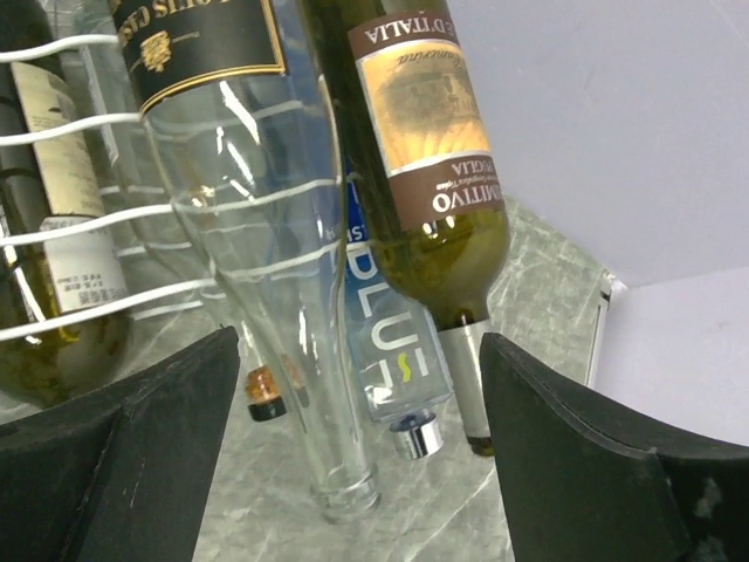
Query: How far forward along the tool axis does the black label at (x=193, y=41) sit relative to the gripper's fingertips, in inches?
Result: 4.2
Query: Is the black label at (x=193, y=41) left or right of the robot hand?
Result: left
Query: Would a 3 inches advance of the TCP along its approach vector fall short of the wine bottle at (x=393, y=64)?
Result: Yes.
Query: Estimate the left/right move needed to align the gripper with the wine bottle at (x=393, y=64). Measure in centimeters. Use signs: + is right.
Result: 1.3
